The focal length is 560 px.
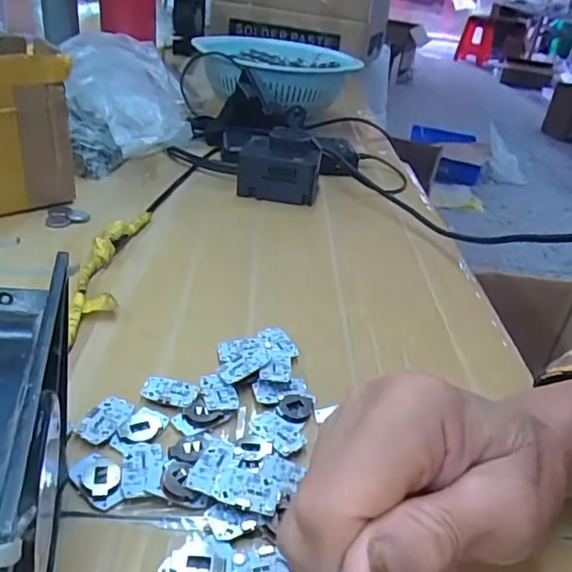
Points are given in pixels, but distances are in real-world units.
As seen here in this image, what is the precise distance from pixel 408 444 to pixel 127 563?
0.444 ft

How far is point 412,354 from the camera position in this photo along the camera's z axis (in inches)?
14.24

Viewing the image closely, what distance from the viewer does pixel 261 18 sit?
119.0cm

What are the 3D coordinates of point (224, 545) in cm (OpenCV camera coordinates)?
(-2.5, 10.8, 23.1)

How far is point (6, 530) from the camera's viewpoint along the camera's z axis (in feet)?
0.361

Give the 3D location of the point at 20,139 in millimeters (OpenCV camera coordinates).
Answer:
(-206, -113, 430)

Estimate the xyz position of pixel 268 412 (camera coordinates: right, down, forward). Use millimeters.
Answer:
(-10, 68, 298)

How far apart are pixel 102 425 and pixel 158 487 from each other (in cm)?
4.9

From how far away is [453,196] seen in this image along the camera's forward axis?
2653 mm

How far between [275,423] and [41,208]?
0.992 ft

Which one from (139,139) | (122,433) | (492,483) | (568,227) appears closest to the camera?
(492,483)

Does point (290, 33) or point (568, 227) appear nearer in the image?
point (290, 33)

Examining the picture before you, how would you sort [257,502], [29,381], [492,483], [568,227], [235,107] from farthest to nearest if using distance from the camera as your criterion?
1. [568,227]
2. [235,107]
3. [257,502]
4. [492,483]
5. [29,381]

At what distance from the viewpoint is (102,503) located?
243 mm

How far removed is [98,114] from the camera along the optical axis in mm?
570

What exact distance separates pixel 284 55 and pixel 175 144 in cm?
34.3

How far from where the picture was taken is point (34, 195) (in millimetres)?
459

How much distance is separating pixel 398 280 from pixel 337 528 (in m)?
0.318

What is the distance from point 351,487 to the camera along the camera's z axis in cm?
15.7

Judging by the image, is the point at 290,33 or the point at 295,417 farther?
the point at 290,33

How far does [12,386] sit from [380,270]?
1.177ft

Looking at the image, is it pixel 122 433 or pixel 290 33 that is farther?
pixel 290 33

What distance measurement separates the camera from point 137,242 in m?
0.448
